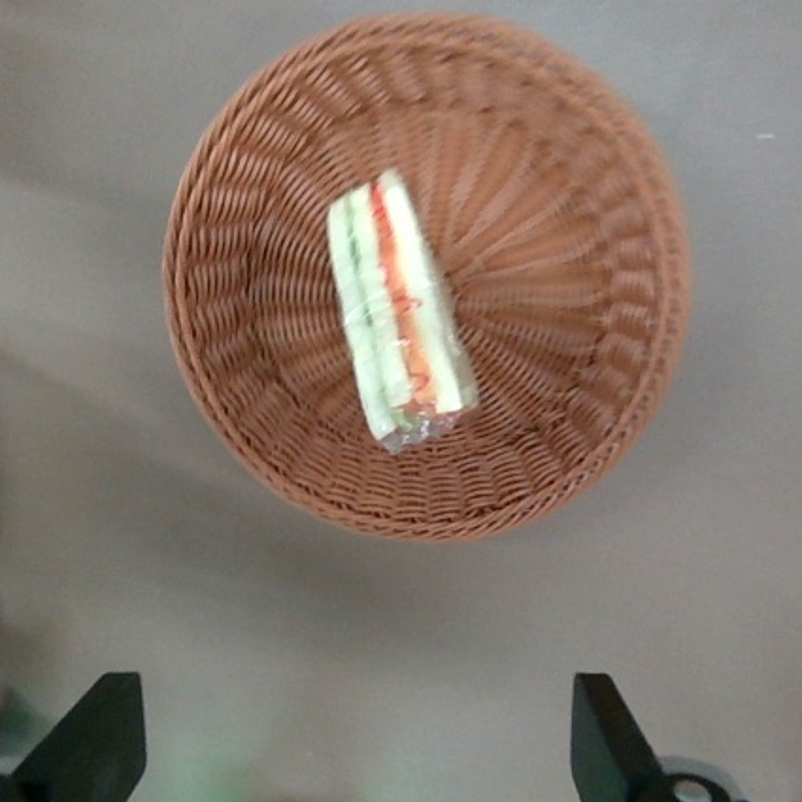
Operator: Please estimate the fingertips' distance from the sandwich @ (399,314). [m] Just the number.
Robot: 0.241
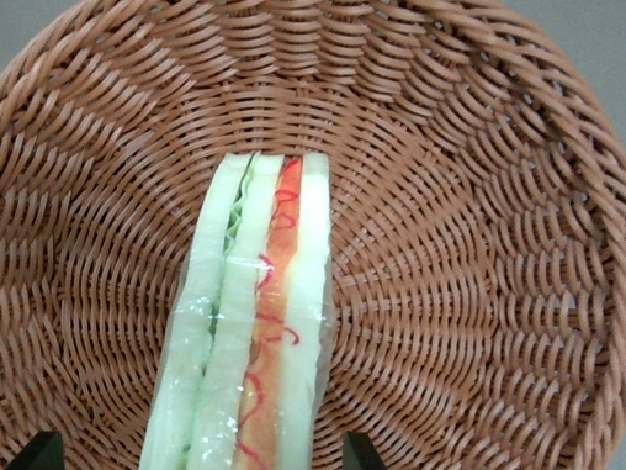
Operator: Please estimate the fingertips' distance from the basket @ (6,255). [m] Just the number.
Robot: 0.131
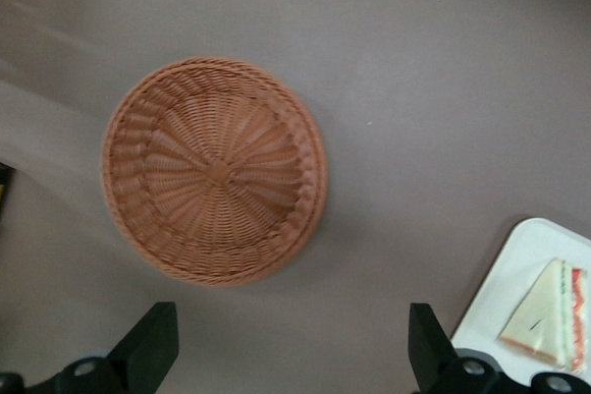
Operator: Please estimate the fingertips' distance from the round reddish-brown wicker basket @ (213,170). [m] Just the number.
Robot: 0.411
